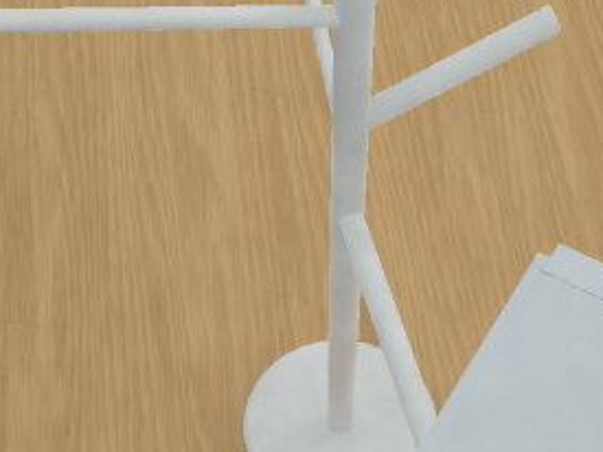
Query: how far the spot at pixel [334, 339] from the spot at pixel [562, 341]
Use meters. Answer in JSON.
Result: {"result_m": 0.46}
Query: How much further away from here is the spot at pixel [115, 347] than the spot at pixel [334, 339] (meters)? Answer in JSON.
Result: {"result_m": 0.15}
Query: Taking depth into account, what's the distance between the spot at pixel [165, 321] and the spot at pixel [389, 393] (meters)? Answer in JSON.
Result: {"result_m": 0.17}
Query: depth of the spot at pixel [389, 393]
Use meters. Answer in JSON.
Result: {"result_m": 0.93}
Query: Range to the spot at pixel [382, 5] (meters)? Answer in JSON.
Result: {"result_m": 1.15}
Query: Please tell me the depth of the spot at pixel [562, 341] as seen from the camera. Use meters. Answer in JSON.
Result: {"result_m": 0.36}
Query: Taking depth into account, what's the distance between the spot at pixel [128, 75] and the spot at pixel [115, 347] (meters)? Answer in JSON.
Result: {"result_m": 0.25}
